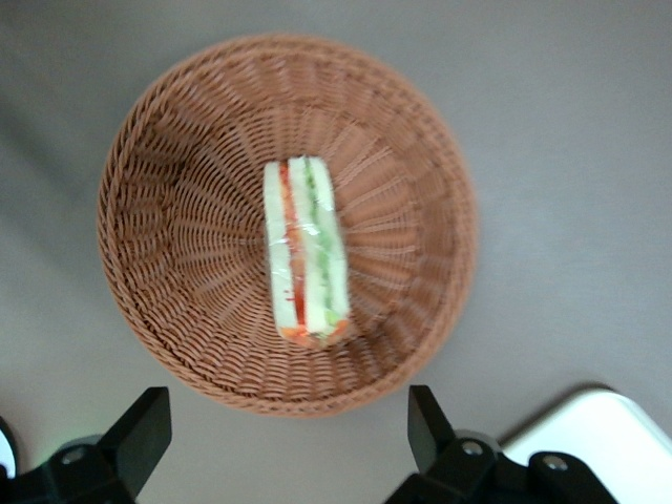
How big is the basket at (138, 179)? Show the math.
Physical size: about 28.9 cm
Edges: (275, 414), (298, 36)
Size in the image = sqrt((298 - 275)^2 + (414 - 36)^2) = 379 px
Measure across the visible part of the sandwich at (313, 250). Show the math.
Physical size: about 5.1 cm
Edges: (268, 255), (343, 248)
Size in the image = sqrt((343 - 268)^2 + (255 - 248)^2) = 75 px
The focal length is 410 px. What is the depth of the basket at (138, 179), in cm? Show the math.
Distance from the camera = focal length * physical size / size in the image = 410 * 28.9 / 379 = 31.3 cm
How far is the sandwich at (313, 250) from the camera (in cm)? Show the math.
Distance from the camera = focal length * physical size / size in the image = 410 * 5.1 / 75 = 27.9 cm
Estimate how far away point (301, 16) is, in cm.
32.3
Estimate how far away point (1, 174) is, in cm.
37.6
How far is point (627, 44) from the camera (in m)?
0.306
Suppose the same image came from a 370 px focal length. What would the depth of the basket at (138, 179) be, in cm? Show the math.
Distance from the camera = focal length * physical size / size in the image = 370 * 28.9 / 379 = 28.2 cm
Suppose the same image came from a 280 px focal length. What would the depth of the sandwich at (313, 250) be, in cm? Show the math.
Distance from the camera = focal length * physical size / size in the image = 280 * 5.1 / 75 = 19.0 cm
